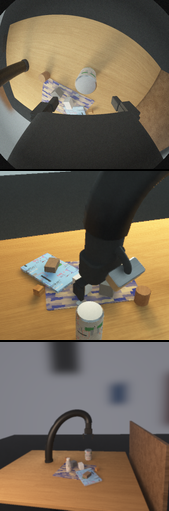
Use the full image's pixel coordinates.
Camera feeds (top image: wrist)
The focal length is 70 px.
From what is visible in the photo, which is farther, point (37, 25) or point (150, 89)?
point (150, 89)

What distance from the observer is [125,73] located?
0.287 meters

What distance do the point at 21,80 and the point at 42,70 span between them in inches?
12.14

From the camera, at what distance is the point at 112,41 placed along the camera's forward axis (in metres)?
0.230

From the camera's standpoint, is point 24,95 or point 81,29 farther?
point 24,95

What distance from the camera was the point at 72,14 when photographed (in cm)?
61.8

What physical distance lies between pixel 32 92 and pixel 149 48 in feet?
5.707

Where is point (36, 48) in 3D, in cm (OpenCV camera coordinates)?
(-26.8, -20.2, 27.1)

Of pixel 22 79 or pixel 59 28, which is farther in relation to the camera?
pixel 22 79

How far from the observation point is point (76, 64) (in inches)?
11.81

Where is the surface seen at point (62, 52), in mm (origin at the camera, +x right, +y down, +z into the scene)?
(-104, -150, 277)

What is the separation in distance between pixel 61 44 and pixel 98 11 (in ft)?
3.289

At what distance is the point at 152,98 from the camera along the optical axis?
288 millimetres

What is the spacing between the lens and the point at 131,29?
619 mm

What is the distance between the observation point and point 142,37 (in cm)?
62.4

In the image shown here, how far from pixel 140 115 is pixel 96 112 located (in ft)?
1.133

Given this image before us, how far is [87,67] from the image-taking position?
30.0 centimetres
